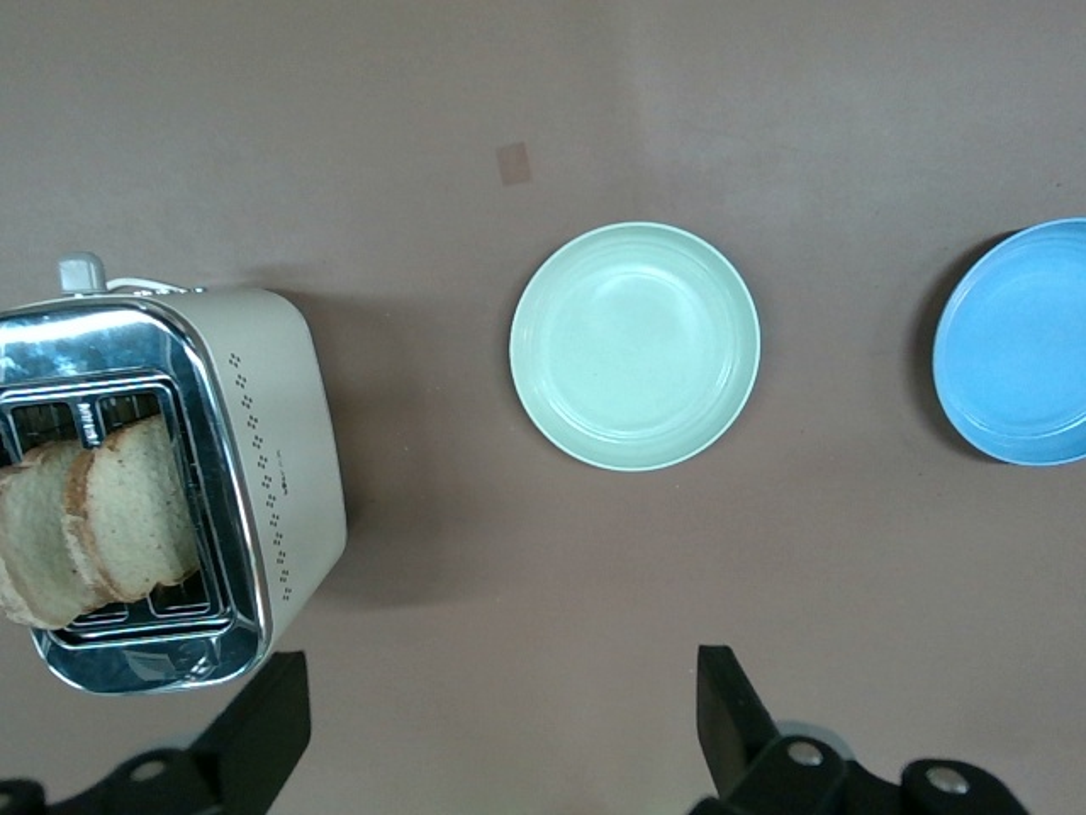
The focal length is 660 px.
Question: Moving the toaster the least distance sideways to touch a side border, which border, right or left, would it touch?
Answer: Left.

Question: If the camera had to dodge the toaster, which way should it dodge, left or right?
Answer: Right.

